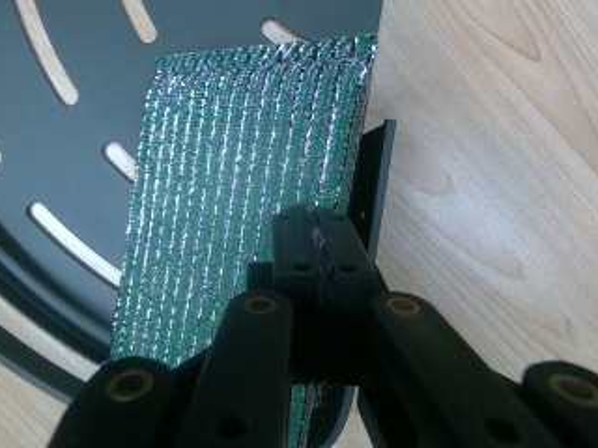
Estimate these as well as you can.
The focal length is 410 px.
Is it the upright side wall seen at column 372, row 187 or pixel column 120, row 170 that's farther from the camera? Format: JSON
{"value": "pixel column 120, row 170"}
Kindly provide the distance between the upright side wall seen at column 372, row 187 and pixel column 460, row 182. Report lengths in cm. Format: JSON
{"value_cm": 7.5}
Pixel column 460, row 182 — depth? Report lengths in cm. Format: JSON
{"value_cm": 18.1}
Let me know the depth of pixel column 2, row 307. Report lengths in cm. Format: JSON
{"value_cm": 16.5}
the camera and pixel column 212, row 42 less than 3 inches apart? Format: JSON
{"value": false}
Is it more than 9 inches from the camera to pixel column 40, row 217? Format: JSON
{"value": false}
